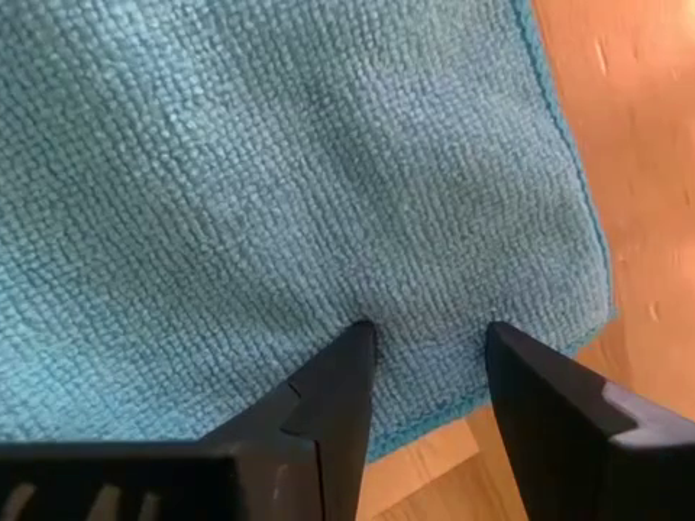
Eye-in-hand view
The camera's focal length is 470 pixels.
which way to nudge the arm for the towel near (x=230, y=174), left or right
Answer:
Left!
